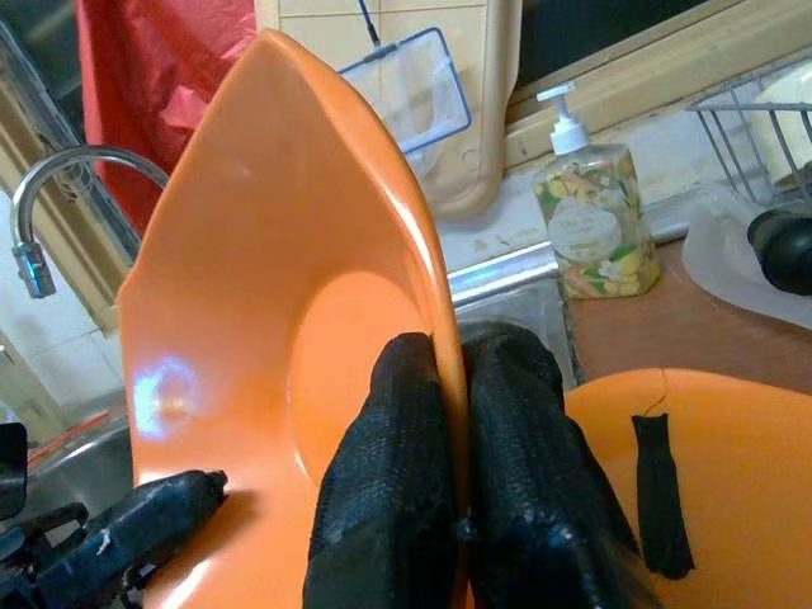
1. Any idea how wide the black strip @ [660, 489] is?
Roughly 1.8 centimeters.
